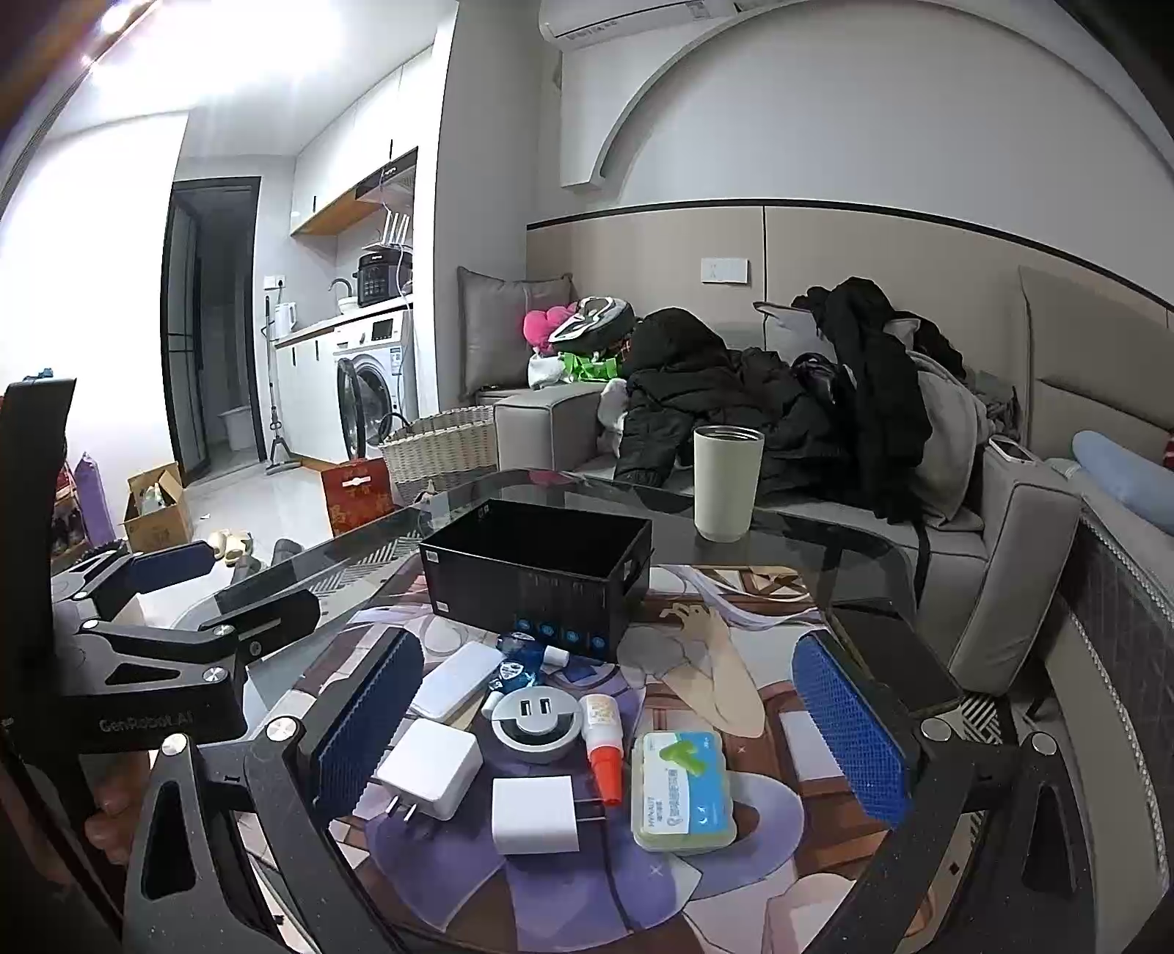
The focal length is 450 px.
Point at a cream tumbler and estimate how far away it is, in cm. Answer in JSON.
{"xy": [726, 481], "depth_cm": 51.0}
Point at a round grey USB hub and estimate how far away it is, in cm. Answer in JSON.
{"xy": [535, 722], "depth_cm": 25.9}
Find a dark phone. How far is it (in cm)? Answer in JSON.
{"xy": [899, 664], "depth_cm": 30.1}
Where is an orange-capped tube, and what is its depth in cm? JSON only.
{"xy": [604, 744], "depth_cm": 24.1}
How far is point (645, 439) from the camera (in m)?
1.05
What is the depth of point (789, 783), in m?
0.22
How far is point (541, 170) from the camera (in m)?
1.61
